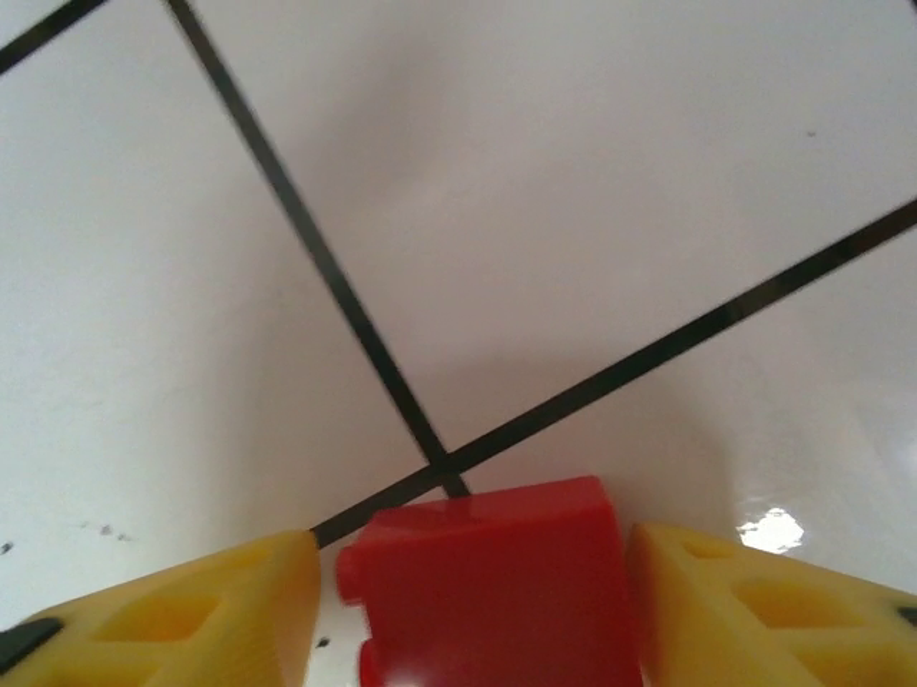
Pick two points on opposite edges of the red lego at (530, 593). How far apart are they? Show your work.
Physical size ≈ 3.6 cm
Opposite edges: (369, 618), (625, 579)
Apparent size = √((625 - 369)² + (618 - 579)²) = 259 px
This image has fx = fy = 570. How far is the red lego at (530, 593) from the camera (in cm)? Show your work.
Distance from the camera = focal length × physical size / apparent size = 570 × 3.6 / 259 = 7.9 cm
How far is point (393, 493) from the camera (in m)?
0.10
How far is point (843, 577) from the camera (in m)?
0.07
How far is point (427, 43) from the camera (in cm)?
9.1
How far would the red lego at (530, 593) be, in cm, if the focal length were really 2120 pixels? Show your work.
Distance from the camera = focal length × physical size / apparent size = 2120 × 3.6 / 259 = 29.5 cm
